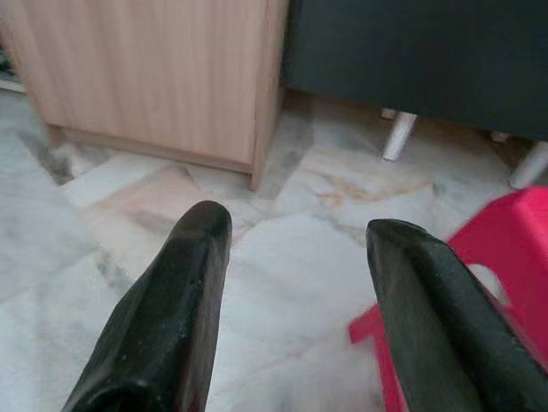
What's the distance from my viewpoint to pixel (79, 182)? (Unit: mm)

895 millimetres.

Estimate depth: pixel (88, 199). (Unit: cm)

86.5 centimetres.

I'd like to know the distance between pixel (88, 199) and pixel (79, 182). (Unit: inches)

2.5 inches.

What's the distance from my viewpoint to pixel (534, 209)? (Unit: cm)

36.1 centimetres.

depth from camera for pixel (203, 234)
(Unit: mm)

77 millimetres.

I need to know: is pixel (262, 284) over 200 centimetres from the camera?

No.

